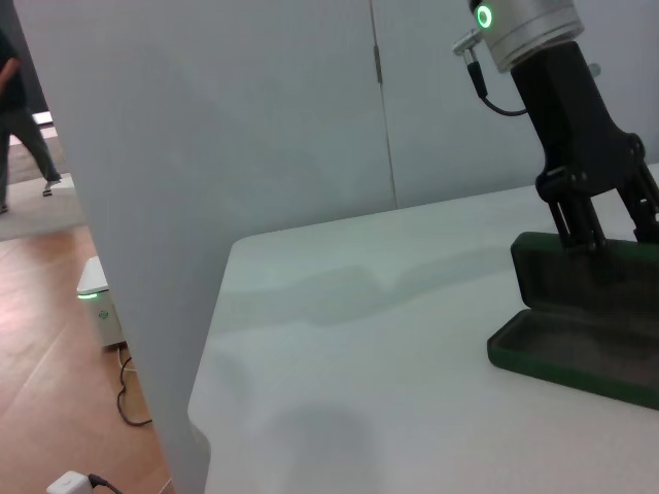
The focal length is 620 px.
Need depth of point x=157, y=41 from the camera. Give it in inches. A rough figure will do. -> 26 inches.
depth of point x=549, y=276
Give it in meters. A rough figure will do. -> 0.46 meters.
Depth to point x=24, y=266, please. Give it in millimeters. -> 3244 millimeters.
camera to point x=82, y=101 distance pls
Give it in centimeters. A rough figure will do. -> 68 centimeters.
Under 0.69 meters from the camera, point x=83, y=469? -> Nope.
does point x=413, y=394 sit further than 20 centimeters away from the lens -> Yep.
